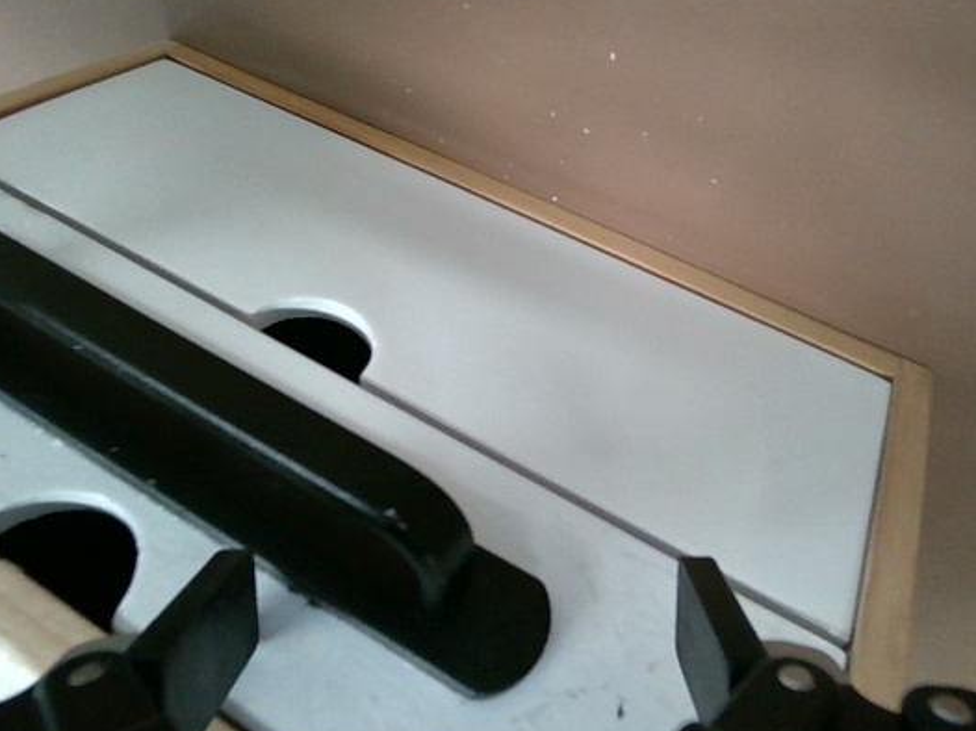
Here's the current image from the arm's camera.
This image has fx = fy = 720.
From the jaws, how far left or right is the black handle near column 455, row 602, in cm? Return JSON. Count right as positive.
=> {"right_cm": -0.3}
